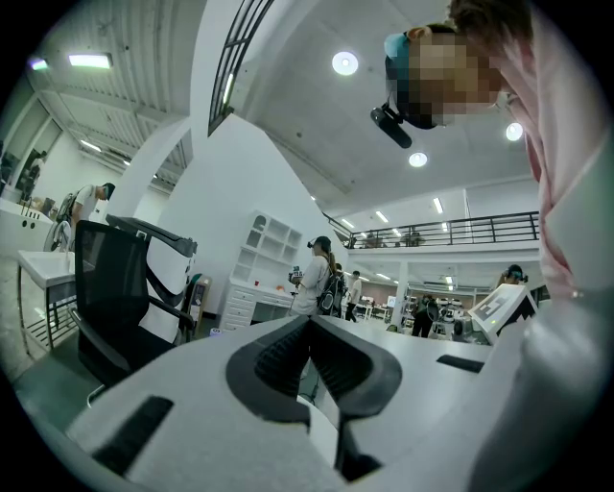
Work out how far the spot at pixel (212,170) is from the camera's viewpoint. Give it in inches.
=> 77.6 in.
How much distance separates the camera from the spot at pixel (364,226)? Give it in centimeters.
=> Approximately 720.8 cm.
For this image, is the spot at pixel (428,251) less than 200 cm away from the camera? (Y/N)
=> N
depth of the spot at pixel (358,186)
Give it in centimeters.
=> Approximately 622.5 cm.
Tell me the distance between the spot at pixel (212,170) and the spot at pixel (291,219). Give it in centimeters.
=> That's roughly 163.4 cm.
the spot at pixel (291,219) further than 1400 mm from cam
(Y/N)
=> Y
